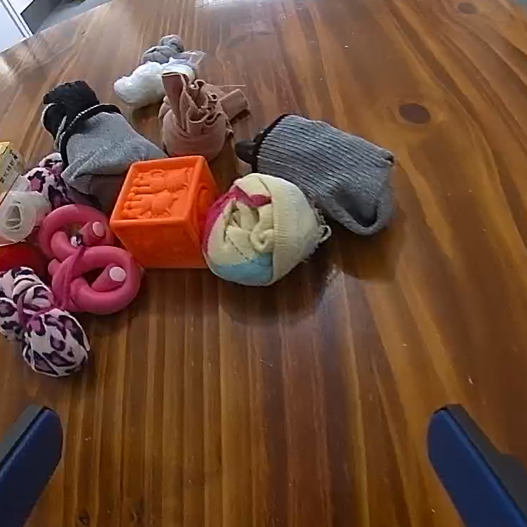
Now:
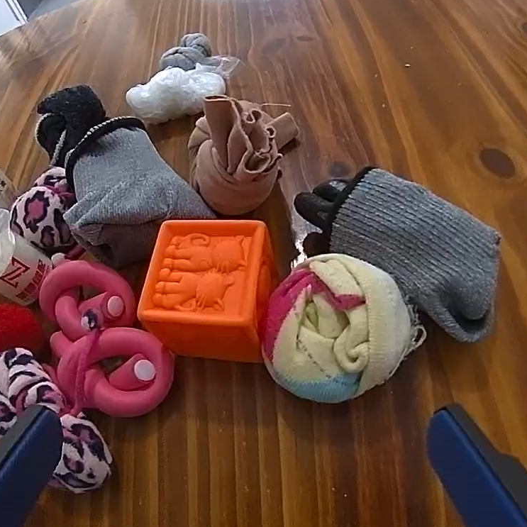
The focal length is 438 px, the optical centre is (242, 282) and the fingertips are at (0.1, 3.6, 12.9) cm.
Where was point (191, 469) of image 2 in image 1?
[151, 352]
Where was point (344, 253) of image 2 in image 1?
[262, 173]
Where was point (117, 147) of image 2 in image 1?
[100, 125]
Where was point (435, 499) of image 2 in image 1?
[349, 369]
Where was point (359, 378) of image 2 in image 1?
[271, 258]
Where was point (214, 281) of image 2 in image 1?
[164, 197]
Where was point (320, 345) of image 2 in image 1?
[240, 235]
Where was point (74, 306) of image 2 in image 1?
[66, 238]
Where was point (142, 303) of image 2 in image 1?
[114, 216]
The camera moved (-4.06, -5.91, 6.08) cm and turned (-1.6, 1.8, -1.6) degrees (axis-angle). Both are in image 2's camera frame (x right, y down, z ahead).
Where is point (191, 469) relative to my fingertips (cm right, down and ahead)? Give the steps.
In image 1: (151, 352)
Lens distortion: too large to triangulate
Estimated depth: about 20.4 cm
Right of the camera: about -2.5 cm
Down from the camera: about 9.4 cm
From the fingertips = (right, down, depth) - fingertips = (-2.5, 9.4, 20.4) - (0.1, 3.6, 12.9) = (-2.6, 5.8, 7.5) cm
Between the fingers? no
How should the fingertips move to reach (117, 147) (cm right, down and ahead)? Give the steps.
In image 1: (100, 125)
Lens distortion: too large to triangulate
Estimated depth: about 26.1 cm
Right of the camera: about -7.9 cm
Down from the camera: about -8.5 cm
From the fingertips = (right, down, depth) - fingertips = (-7.9, -8.5, 26.1) - (0.1, 3.6, 12.9) = (-8.0, -12.1, 13.2) cm
Between the fingers? no
